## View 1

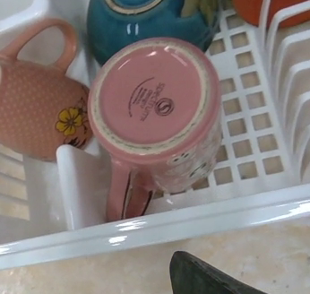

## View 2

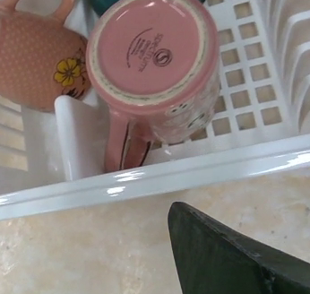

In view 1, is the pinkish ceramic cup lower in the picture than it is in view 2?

yes

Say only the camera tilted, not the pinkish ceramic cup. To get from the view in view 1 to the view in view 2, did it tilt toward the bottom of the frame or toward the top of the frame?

toward the bottom of the frame

